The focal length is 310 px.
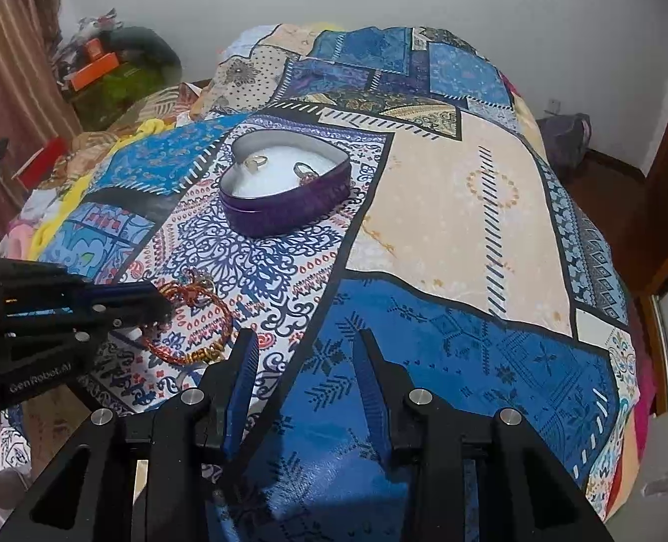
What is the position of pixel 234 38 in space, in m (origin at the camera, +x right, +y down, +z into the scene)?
(-0.495, -1.244, 1.227)

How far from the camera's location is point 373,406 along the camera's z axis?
8.7 centimetres

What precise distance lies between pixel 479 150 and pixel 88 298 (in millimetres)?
364

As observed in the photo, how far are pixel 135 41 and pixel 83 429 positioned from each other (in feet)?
6.186

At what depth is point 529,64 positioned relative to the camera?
40.65 inches

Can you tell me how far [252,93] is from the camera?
1.875 ft

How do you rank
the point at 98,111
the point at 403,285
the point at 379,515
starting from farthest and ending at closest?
the point at 98,111 > the point at 403,285 > the point at 379,515

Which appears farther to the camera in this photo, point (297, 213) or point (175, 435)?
point (297, 213)

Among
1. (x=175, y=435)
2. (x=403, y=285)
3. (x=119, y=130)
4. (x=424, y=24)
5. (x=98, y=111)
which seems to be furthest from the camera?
(x=98, y=111)

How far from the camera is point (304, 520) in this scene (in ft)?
0.262

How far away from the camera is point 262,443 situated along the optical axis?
105mm

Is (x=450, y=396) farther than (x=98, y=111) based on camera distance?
No

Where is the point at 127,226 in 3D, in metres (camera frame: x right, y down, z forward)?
(-0.182, -0.039, 0.226)

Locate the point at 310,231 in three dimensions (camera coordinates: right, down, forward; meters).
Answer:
(-0.016, -0.028, 0.215)

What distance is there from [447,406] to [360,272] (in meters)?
0.110

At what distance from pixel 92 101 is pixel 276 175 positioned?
1.776m

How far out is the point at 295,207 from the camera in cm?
20.4

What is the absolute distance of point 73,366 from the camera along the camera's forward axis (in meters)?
0.090

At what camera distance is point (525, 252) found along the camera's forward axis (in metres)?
0.204

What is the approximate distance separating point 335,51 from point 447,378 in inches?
31.37

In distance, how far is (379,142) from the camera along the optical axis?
0.934 feet

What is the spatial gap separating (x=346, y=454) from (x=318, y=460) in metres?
0.010

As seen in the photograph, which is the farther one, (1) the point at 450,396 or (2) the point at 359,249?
(2) the point at 359,249
